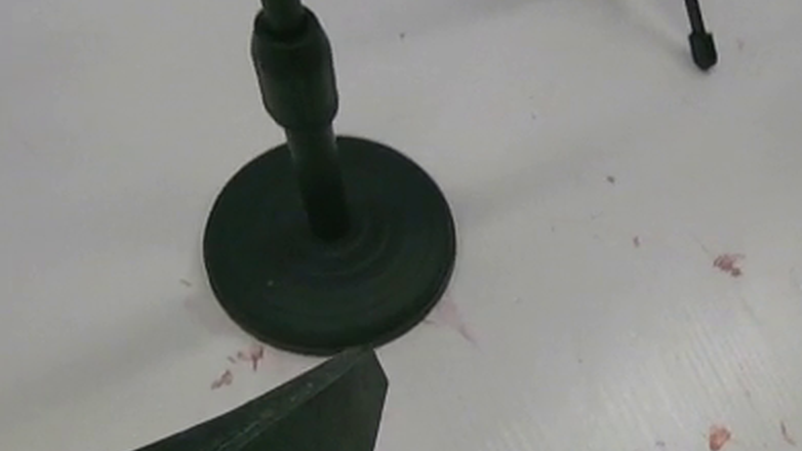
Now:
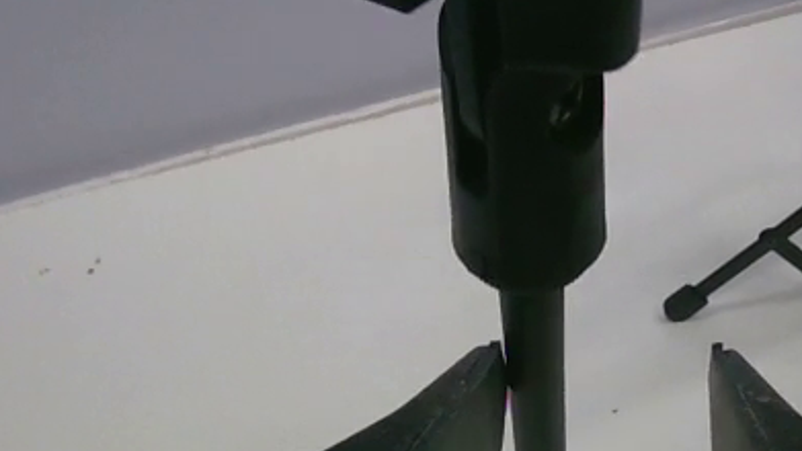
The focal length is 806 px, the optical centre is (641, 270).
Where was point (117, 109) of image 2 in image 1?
out of view
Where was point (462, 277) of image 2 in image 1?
out of view
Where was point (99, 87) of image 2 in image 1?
out of view
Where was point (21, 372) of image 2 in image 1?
out of view
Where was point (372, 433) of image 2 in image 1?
on the gripper
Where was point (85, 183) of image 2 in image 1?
out of view
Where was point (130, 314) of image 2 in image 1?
out of view
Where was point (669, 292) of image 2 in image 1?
out of view
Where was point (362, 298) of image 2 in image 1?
out of view
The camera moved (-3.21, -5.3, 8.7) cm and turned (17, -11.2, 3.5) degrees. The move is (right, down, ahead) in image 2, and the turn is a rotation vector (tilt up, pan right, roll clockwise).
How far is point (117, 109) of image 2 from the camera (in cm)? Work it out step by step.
In image 1: out of view, so can't triangulate
Estimated depth ≈ 47.0 cm
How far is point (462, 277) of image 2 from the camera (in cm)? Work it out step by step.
In image 1: out of view, so can't triangulate
Estimated depth ≈ 43.8 cm
